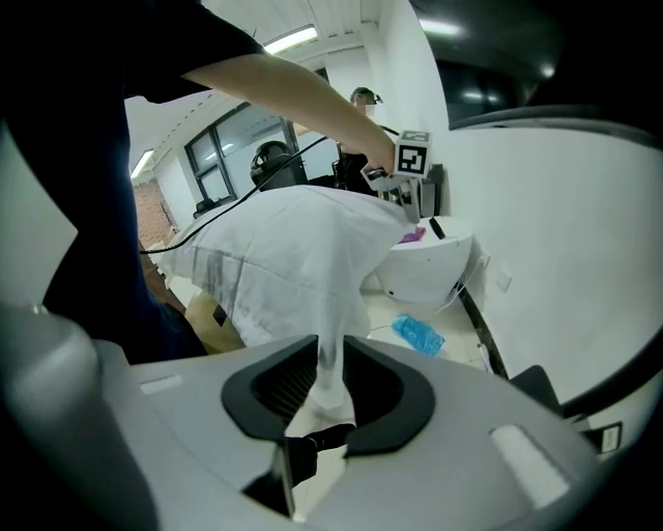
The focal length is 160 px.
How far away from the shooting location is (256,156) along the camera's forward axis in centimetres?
74.3

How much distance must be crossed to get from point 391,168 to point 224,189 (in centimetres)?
393.6

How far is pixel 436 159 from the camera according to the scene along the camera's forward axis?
98.9cm

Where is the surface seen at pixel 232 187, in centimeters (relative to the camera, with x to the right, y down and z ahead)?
(-216.5, -163.8, 290.6)

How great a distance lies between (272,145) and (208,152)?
340.0cm

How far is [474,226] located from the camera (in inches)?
28.42

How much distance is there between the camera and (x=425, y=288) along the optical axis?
910 mm

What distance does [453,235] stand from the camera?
724mm

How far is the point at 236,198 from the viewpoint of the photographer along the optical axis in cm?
303.6

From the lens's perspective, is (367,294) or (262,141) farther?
(262,141)

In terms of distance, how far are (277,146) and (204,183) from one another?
3.682m

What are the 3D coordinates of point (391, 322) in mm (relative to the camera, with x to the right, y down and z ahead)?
(393, 397, 972)

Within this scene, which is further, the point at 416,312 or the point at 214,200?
the point at 214,200

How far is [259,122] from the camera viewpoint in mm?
2129

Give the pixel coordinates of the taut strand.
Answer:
(329, 372)

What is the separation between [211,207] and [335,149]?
233.0cm

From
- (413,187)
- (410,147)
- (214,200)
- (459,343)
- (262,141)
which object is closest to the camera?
(410,147)

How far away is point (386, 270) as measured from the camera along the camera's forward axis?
3.209 ft
